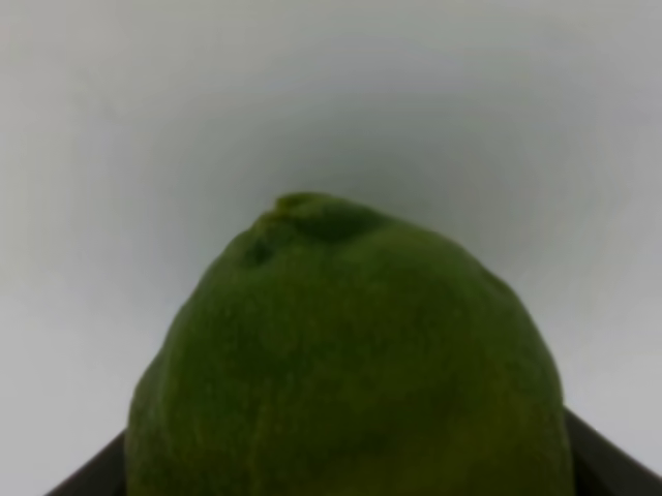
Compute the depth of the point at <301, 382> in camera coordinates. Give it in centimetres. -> 6.7
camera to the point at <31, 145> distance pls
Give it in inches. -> 5.2
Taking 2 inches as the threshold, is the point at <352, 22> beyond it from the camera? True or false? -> True.
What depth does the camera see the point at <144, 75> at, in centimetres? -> 12.5
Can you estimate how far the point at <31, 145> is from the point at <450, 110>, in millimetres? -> 87
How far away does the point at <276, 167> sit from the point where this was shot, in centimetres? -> 13.4
